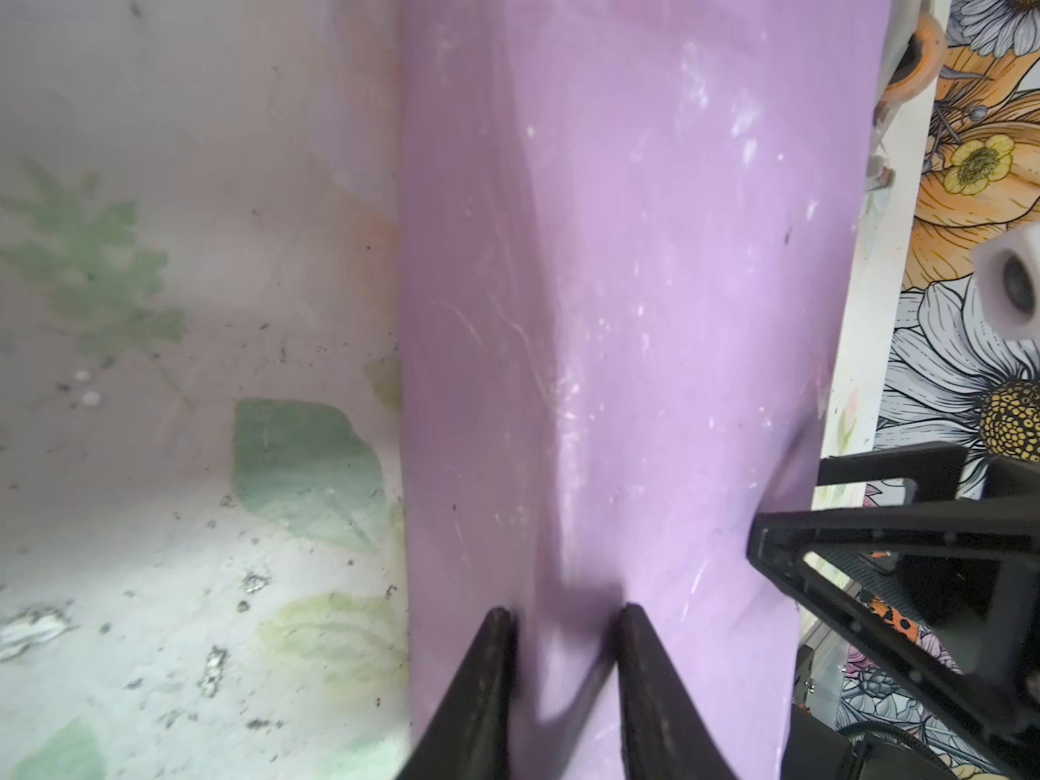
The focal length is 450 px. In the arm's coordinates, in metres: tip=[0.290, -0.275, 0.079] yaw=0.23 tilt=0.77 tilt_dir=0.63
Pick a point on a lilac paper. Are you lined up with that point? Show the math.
Lilac paper: pixel (637, 144)
Where the gripper would land if lowered straight down: (563, 638)
Gap right in the picture ≈ 0.002 m
Gap up in the picture ≈ 0.089 m
Picture right, in the arm's axes = (cos(yaw), sin(yaw)) = (cos(0.23), sin(0.23)) = (0.974, 0.228)
Picture up, in the arm's axes = (-sin(yaw), cos(yaw)) = (-0.228, 0.974)
Move = gap right × picture right + gap up × picture up = 0.002 × (0.974, 0.228) + 0.089 × (-0.228, 0.974) = (-0.018, 0.087) m
New position = tip + move = (0.290, -0.275) + (-0.018, 0.087) = (0.272, -0.188) m
Distance to move = √((-0.018)² + 0.087²) = 0.089 m
Lined up (within 0.02 m)? 0.089 ≥ 0.02, so no
